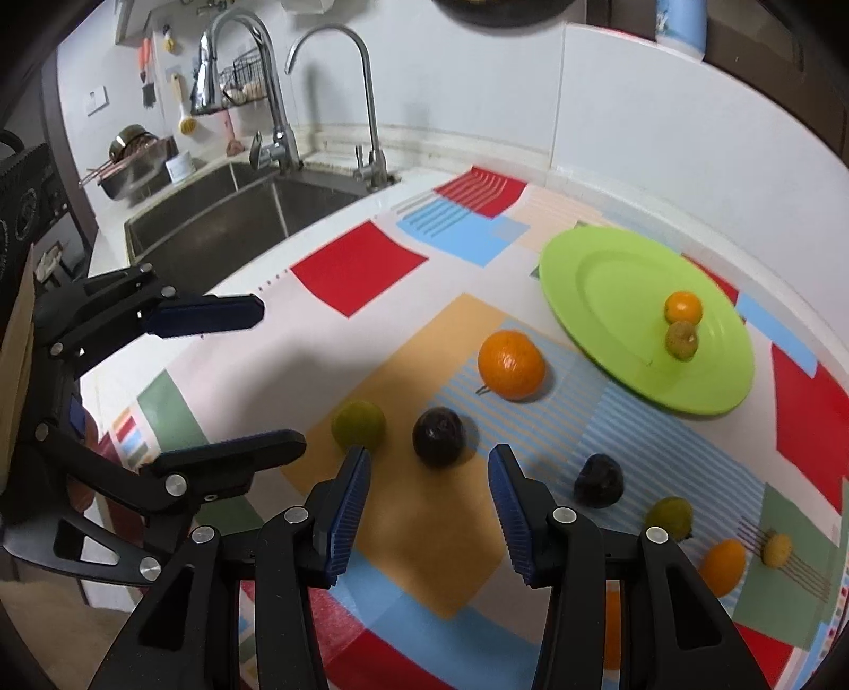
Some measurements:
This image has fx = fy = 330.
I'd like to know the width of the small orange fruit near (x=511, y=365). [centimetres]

3.5 cm

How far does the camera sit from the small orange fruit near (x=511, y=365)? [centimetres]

16.8 cm

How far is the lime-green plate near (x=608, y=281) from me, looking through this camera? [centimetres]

25.0 cm

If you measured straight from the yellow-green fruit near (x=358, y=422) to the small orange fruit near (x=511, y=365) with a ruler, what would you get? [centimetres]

8.4 cm

